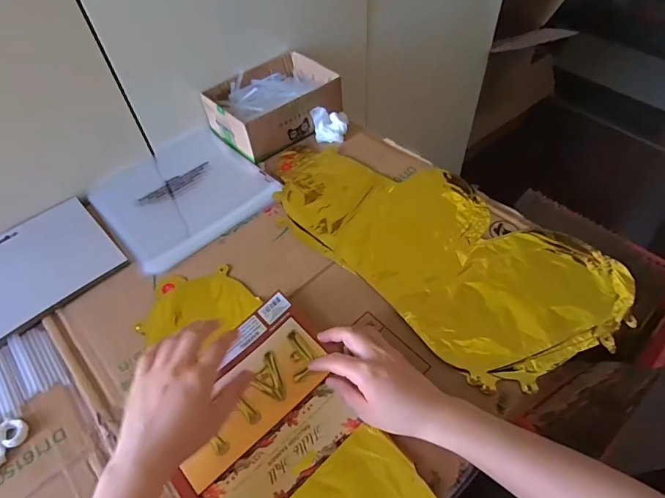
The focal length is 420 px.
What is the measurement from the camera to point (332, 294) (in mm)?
489

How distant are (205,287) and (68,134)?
0.996ft

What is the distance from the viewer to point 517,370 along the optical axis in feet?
1.408

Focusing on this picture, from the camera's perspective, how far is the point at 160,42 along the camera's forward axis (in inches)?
24.74

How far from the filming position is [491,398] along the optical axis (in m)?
0.414

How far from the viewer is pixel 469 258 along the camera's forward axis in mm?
516

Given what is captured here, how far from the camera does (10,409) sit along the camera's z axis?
0.424 meters

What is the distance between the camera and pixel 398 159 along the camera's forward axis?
0.635 meters

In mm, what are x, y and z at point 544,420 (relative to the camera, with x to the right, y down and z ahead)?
(321, 259, 643)

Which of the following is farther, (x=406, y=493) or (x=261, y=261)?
(x=261, y=261)

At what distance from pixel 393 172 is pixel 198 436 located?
0.421 metres

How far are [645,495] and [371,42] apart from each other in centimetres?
135.9

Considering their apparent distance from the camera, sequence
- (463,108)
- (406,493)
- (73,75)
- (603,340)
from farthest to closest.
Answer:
(463,108), (73,75), (603,340), (406,493)

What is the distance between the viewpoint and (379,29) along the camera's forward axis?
4.395ft

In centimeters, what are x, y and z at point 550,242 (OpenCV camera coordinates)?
(26.8, -0.8, 52.2)

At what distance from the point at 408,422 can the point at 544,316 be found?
20.6 cm

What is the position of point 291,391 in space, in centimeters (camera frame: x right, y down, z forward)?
(-4.1, 14.2, 42.4)

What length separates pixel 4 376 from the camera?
0.448 meters

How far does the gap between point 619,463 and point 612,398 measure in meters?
0.503

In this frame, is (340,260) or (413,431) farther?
(340,260)

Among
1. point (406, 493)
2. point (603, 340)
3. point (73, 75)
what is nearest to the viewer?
point (406, 493)

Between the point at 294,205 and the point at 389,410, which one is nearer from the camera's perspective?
the point at 389,410

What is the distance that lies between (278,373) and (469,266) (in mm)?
255
